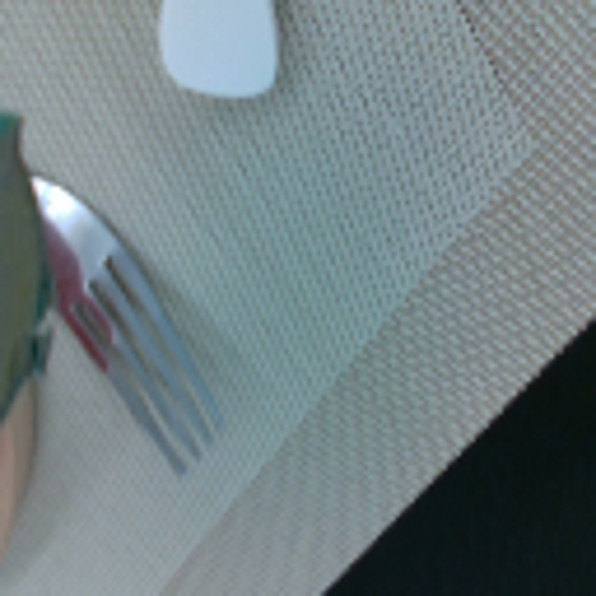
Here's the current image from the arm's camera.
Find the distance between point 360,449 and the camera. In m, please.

approximately 0.170 m

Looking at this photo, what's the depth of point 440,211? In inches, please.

approximately 5.6 in

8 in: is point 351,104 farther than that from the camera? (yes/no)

no

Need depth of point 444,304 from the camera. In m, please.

approximately 0.152 m

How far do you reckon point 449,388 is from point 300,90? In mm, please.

approximately 75 mm

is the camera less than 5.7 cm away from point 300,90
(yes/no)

no

